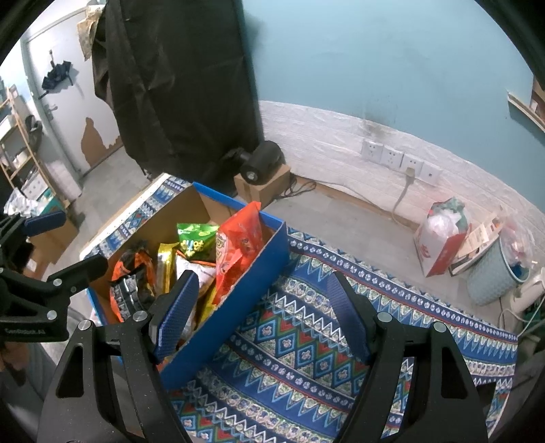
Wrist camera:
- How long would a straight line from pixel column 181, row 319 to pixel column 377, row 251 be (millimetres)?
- Approx. 842 millimetres.
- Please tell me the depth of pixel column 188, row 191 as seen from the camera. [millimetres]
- Approx. 402 millimetres.
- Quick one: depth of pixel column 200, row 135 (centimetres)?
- Approx. 74.0 centimetres.
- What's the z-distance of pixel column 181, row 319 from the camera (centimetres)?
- Approx. 8.5 centimetres.
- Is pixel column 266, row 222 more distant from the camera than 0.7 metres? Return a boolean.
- False
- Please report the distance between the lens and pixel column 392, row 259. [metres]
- Approx. 0.723 metres.
